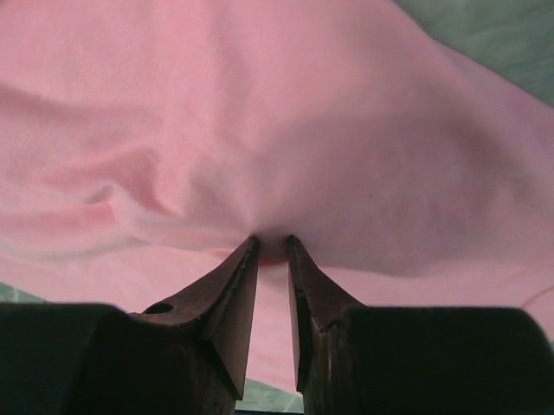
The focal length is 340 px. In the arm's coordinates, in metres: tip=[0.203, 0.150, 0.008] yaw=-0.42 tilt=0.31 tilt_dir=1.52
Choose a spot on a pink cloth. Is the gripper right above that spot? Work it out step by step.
Pink cloth: pixel (171, 129)
Where the gripper would land: (273, 241)
Error right in the picture ≈ -0.038 m
Error up in the picture ≈ 0.051 m
Picture right, in the arm's axes = (cos(yaw), sin(yaw)) = (cos(-0.42), sin(-0.42)) = (0.913, -0.408)
Picture up, in the arm's axes = (-sin(yaw), cos(yaw)) = (0.408, 0.913)
Move = error right × picture right + error up × picture up = -0.038 × (0.913, -0.408) + 0.051 × (0.408, 0.913) = (-0.014, 0.062) m
Target = tip + move = (0.203, 0.150) + (-0.014, 0.062) = (0.189, 0.212) m
Length of the move = √((-0.014)² + 0.062²) = 0.064 m
Lined up (within 0.02 m)? 0.064 ≥ 0.02, so no
